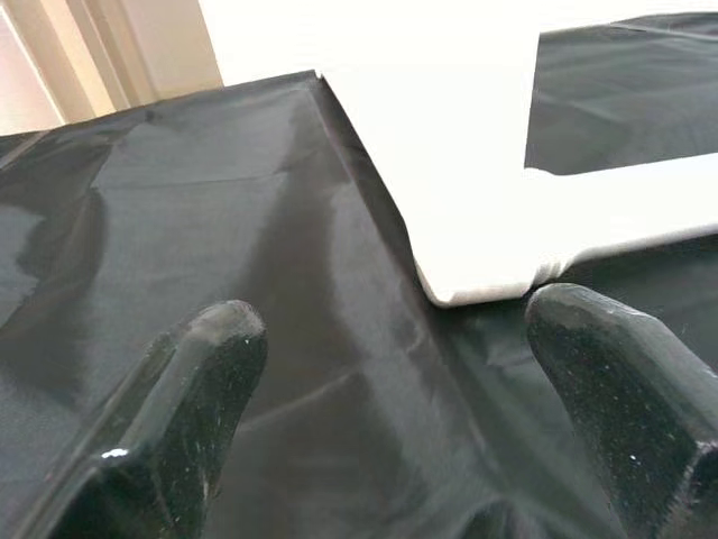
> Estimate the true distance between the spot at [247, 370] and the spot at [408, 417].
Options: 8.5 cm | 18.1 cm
8.5 cm
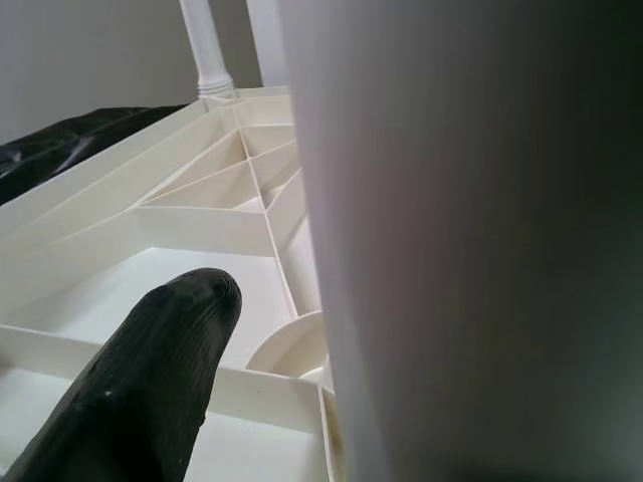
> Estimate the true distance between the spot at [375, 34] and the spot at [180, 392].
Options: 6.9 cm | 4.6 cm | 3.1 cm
6.9 cm
